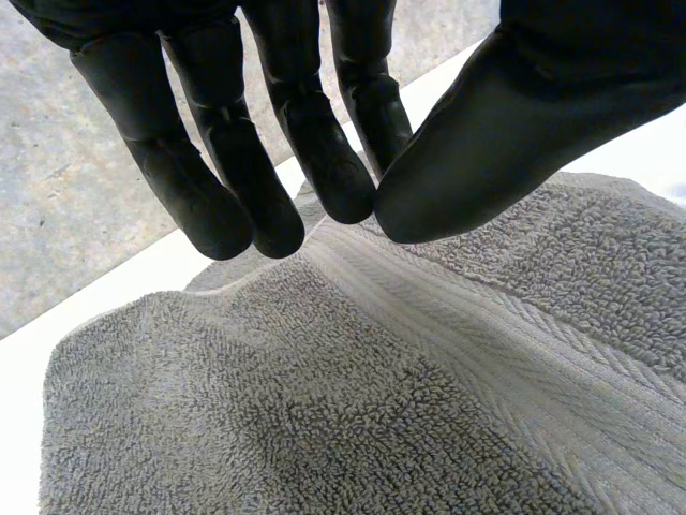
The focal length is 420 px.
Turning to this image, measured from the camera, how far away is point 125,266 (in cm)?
57.2

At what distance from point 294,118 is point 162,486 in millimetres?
146

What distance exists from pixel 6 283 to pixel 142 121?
22.43 inches

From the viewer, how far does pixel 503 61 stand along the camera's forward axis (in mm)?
68

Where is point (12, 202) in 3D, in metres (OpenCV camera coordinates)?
(-0.415, -0.074, 0.522)

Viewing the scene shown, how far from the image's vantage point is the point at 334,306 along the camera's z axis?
0.21 meters

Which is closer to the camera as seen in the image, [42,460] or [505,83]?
[505,83]

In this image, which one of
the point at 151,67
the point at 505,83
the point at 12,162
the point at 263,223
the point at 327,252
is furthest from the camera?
the point at 12,162

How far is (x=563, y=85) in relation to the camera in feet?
0.21

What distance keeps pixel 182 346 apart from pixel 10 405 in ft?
0.77

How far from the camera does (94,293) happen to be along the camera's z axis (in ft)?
1.73

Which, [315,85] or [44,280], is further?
[44,280]

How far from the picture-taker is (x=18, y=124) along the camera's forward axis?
0.51 metres

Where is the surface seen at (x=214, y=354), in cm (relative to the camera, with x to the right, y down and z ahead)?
(-6.5, 4.7, 21.2)

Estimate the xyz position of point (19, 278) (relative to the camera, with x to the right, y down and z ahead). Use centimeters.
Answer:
(-42.2, 2.3, 54.3)

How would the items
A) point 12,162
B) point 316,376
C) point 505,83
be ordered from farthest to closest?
point 12,162 → point 316,376 → point 505,83

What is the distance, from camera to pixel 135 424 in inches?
7.85

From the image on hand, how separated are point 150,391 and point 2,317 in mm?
475

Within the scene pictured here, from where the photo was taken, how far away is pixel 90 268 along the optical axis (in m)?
0.58

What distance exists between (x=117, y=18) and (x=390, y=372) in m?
0.13

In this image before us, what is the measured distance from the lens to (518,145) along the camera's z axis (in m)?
0.07

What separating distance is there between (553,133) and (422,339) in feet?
0.34

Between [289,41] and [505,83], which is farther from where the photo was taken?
[289,41]
